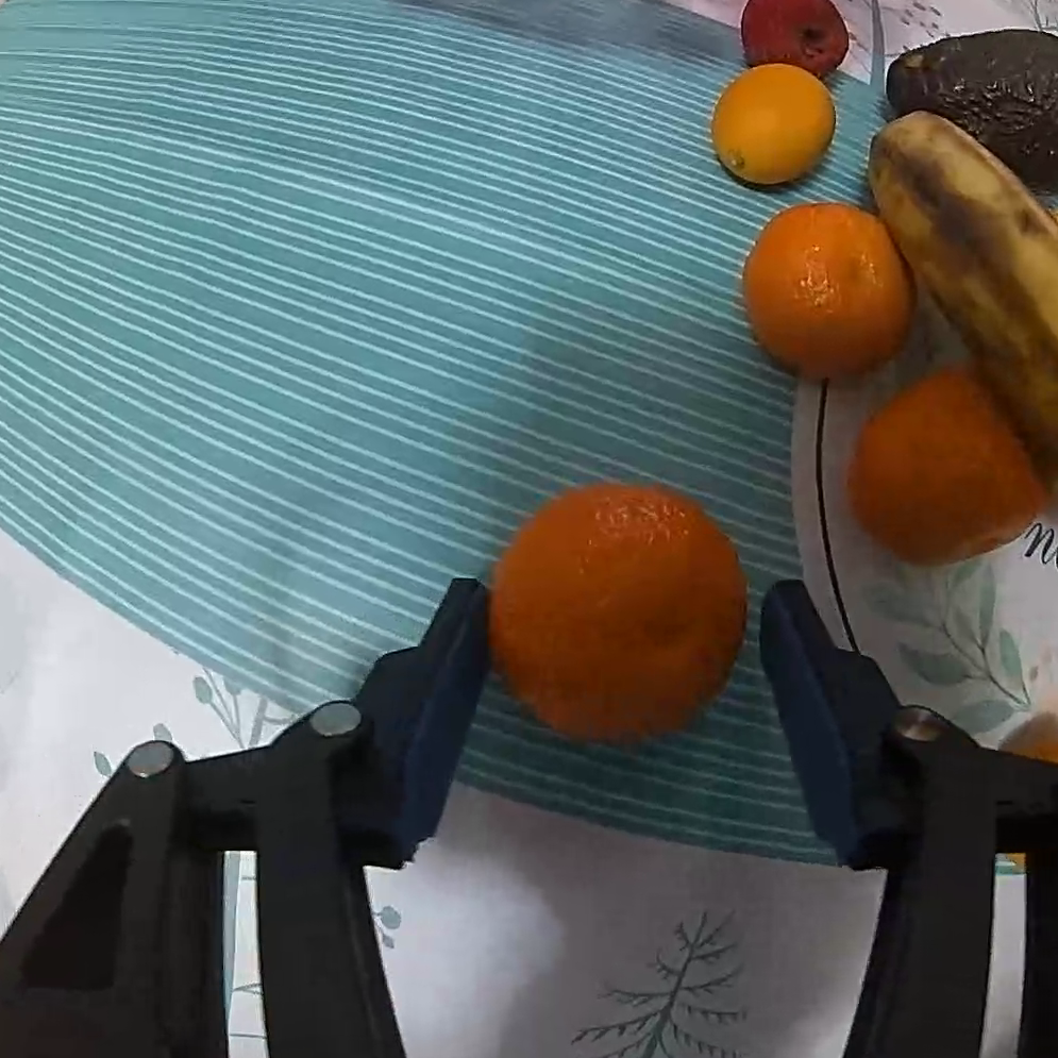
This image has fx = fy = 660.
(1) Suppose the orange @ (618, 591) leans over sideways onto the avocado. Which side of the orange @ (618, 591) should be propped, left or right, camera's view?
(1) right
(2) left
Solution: 1
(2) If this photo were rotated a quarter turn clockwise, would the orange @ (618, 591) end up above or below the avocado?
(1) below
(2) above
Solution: 2
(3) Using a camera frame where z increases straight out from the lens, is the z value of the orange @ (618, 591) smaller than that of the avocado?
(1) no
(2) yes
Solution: 2
